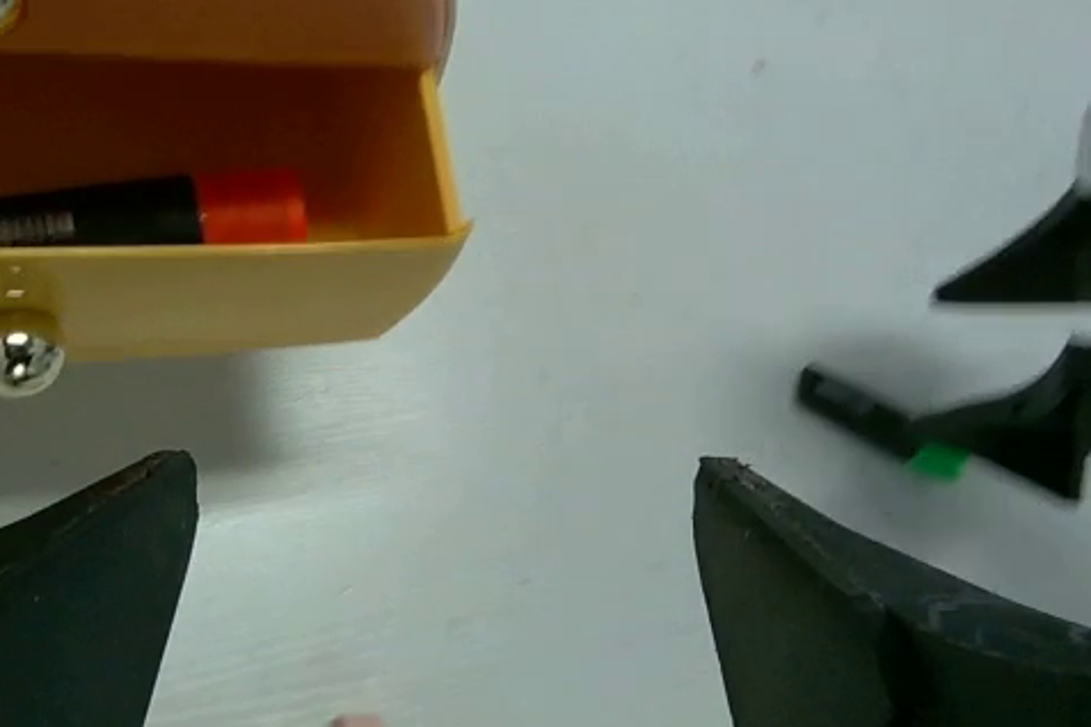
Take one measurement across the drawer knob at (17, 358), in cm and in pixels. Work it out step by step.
Actual span ≈ 2.1 cm
Endpoints: (17, 312), (17, 396)
Apparent span = 396 - 312 = 84 px
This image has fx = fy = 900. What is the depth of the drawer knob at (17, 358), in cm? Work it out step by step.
Depth = focal length · actual span / apparent span = 900 · 2.1 / 84 = 22.5 cm
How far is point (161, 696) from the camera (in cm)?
33.4
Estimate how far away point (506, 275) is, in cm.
43.4
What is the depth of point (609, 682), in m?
0.397
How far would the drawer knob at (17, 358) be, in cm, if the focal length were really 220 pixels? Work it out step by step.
Depth = focal length · actual span / apparent span = 220 · 2.1 / 84 = 5.5 cm
